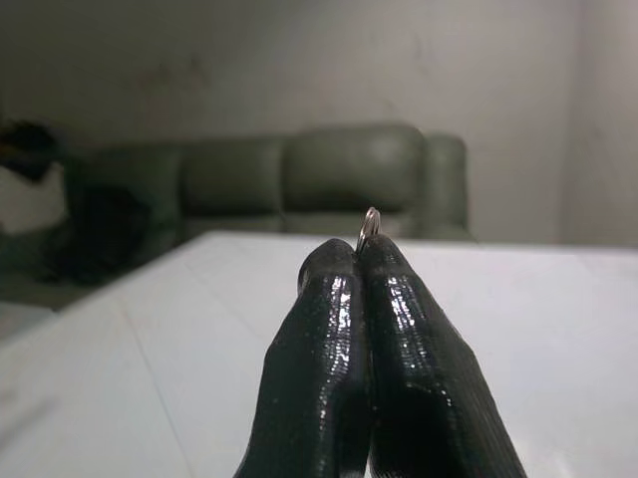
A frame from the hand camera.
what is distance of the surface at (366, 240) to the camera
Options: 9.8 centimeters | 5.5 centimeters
9.8 centimeters
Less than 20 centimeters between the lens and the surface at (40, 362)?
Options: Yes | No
No
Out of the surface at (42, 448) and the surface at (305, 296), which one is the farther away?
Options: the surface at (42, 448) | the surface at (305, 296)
the surface at (42, 448)
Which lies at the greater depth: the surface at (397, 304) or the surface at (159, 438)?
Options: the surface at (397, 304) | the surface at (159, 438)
the surface at (159, 438)
